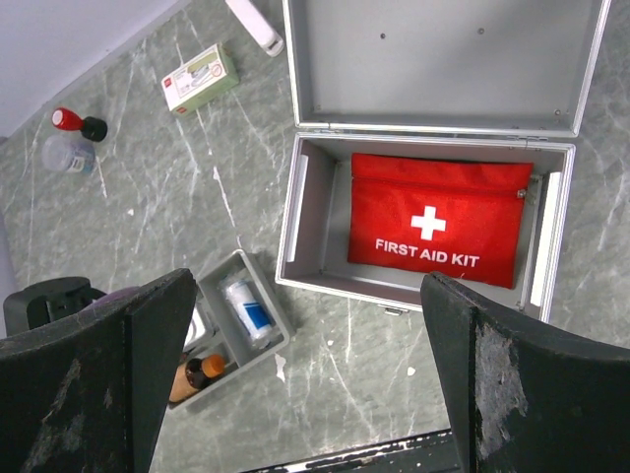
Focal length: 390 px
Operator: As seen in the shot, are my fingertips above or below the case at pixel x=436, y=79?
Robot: below
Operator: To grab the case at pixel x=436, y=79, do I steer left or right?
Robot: right
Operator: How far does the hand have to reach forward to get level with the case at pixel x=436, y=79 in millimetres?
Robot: 259 mm
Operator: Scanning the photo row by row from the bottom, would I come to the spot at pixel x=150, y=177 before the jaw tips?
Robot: no
